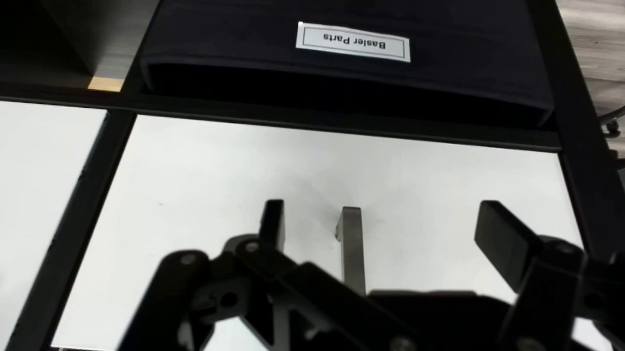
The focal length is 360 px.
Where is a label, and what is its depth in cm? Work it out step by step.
Location: (352, 42)
Edge pixels: (297, 34), (410, 49)
Span in pixels = sqrt((410 - 297)^2 + (49 - 34)^2) = 114 px
Physical span: about 9.0 cm
Depth = focal length * physical span / span in pixels = 360 * 9.0 / 114 = 28.4 cm
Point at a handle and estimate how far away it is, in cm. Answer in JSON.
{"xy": [352, 248], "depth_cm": 20.7}
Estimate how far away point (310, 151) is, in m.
0.27
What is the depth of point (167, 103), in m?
0.28
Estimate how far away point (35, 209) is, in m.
0.24
